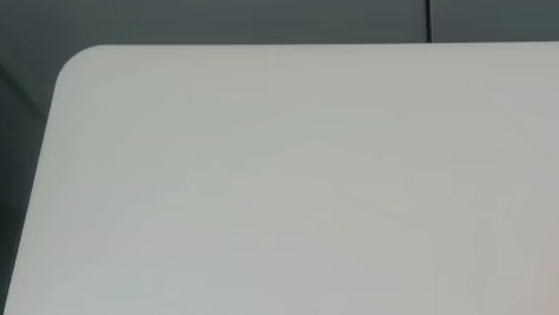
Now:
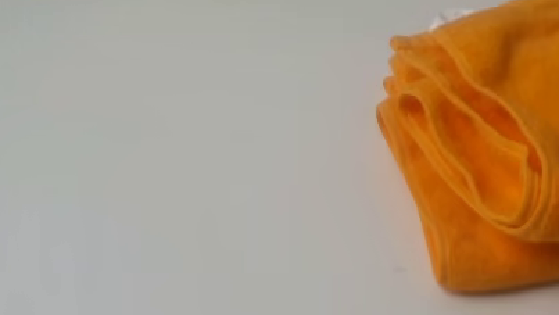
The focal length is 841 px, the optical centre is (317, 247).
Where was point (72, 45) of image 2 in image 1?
[241, 144]
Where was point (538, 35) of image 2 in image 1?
out of view
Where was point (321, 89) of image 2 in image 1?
[520, 253]
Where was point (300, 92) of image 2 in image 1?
[494, 254]
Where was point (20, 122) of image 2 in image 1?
[183, 261]
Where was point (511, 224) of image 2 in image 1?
out of view
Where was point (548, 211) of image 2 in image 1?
out of view
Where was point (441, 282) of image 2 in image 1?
out of view
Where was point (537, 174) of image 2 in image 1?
out of view
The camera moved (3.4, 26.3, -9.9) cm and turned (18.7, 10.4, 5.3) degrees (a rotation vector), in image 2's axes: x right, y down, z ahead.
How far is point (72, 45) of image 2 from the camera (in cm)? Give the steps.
Same point in image 1: (241, 144)
Lens distortion: small
Without the rotation = (241, 144) rotated by (-18.7, -10.4, -5.3) degrees = (83, 438)
Disparity in y = 438 - 45 = 393 px
Pixels from centre = 438 - 247 = 191 px
Depth = (focal length * move down - pixels from centre * move ahead) / disparity = (841 * 26.3 - 191 * (-9.9)) / 393 = (22118.3 - (-1890.9)) / 393 = 24009.2 / 393 = 61.1 cm
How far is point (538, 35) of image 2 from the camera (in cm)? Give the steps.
Same point in image 1: out of view, so can't triangulate
Depth by eye ~ 51.1 cm
